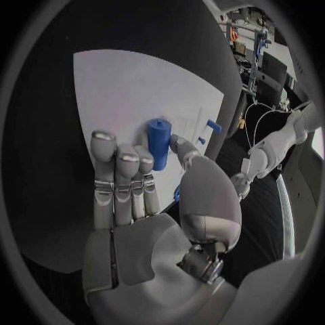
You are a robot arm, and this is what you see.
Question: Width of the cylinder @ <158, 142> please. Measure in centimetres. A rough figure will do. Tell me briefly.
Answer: The cylinder @ <158, 142>: about 3 cm.

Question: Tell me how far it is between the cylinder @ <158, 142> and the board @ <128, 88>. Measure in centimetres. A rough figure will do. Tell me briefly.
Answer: Estimated: 6 cm.

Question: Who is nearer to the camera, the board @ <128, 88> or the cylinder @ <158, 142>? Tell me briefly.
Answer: The nearer one is the board.

